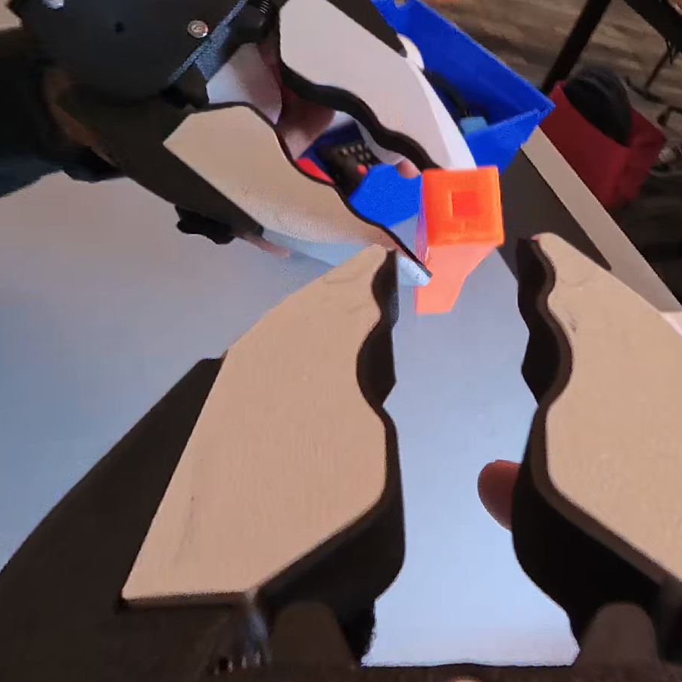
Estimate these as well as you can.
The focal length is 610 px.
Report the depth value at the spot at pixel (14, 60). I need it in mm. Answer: Roughly 260 mm from the viewpoint.
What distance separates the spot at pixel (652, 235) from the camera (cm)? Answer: 206 cm or so.
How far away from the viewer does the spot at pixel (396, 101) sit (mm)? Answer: Somewhere near 194 mm.
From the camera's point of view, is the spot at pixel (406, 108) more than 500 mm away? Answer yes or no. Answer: no
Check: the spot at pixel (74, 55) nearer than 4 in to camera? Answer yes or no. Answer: no
